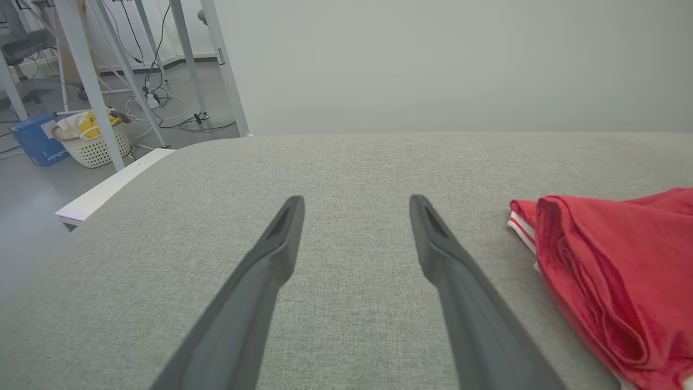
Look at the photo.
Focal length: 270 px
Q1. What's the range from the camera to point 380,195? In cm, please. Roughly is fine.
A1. 28

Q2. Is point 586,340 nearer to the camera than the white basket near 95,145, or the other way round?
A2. point 586,340

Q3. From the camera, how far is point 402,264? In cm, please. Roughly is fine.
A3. 21

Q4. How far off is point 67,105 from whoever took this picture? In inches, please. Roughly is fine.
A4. 71

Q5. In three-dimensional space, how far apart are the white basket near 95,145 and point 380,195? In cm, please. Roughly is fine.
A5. 145

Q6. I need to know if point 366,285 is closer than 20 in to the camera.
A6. yes

